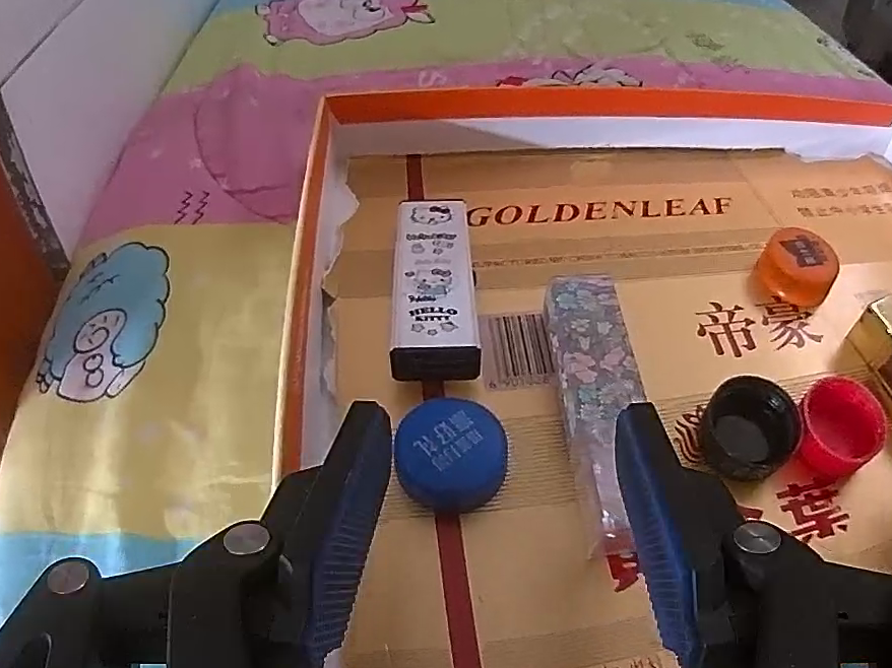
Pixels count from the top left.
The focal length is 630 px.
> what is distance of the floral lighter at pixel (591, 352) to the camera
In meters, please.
0.169m.
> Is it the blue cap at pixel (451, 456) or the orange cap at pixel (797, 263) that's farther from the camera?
The orange cap.
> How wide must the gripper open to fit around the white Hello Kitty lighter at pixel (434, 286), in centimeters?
2.5cm.
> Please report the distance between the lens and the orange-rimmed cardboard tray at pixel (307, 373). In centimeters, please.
16.4cm.
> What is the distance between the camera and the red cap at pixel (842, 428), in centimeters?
17.2cm.
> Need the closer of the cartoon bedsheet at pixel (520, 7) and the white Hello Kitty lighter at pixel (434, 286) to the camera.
The white Hello Kitty lighter.
